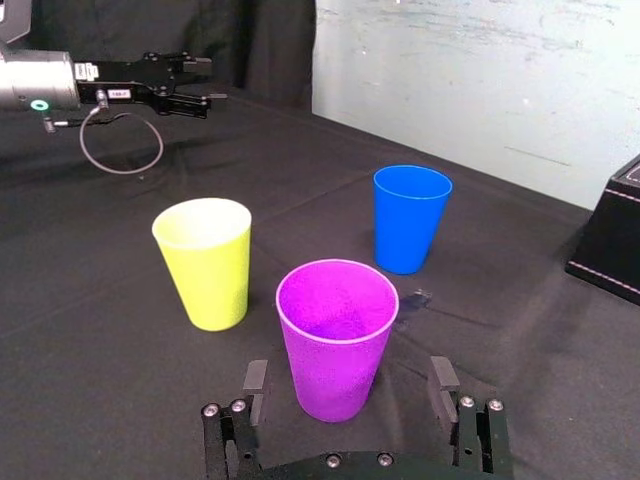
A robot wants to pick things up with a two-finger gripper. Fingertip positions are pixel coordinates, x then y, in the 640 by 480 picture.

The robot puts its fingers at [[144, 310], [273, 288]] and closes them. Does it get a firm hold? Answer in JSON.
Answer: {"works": false, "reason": "slips"}

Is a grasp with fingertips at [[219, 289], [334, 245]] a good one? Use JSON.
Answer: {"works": false, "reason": "finger_hits_object"}

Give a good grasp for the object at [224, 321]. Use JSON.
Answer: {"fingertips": [[144, 267], [268, 247]]}

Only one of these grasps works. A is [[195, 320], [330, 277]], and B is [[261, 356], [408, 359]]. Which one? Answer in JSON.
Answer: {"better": "B", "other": "slips"}

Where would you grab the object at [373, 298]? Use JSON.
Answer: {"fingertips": [[259, 329], [412, 340]]}

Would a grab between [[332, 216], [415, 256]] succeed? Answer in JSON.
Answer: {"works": false, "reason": "slips"}

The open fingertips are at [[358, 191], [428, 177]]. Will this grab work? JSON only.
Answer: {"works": false, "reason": "misses"}

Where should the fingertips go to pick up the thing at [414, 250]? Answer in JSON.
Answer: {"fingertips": [[358, 205], [457, 220]]}

